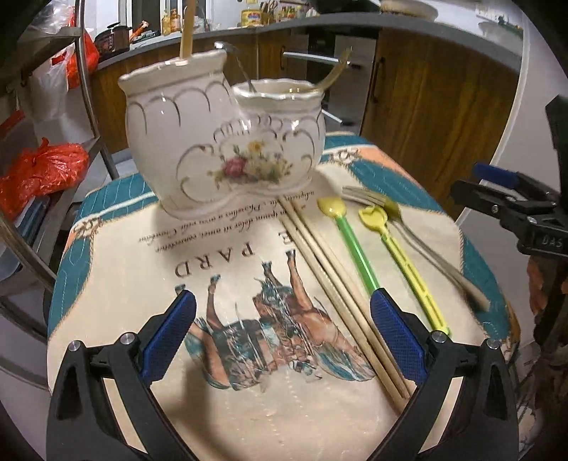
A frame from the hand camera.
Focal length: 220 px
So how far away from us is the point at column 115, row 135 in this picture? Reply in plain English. The distance from the camera to the point at column 115, row 135 is 107.9 cm.
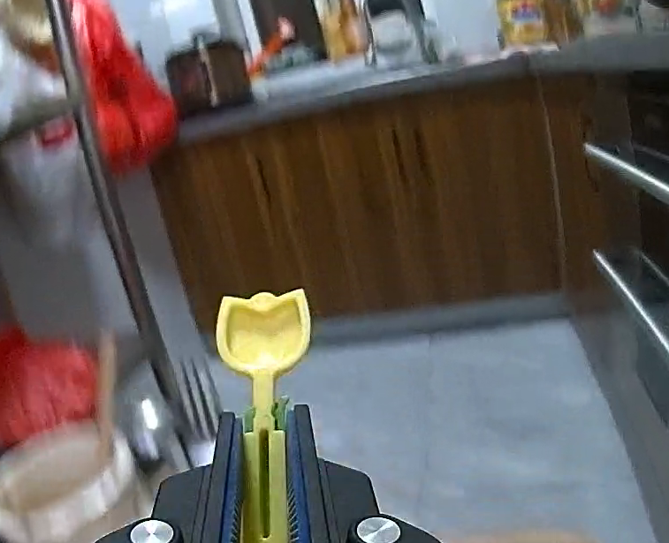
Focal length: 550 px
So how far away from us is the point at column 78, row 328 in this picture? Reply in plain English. The distance from the camera to the point at column 78, row 328 is 120.0 cm.
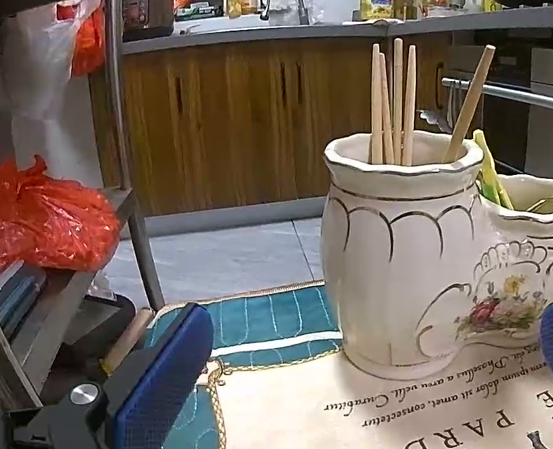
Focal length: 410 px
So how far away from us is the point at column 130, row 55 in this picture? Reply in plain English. The distance from the camera to the point at column 130, row 55 is 139.5 cm.
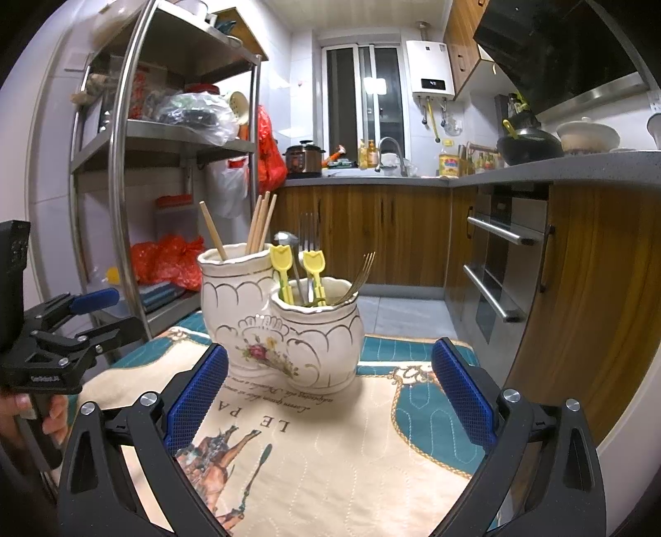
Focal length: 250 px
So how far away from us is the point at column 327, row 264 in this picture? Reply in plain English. The distance from the camera to the point at column 327, row 264 is 171.5 cm.
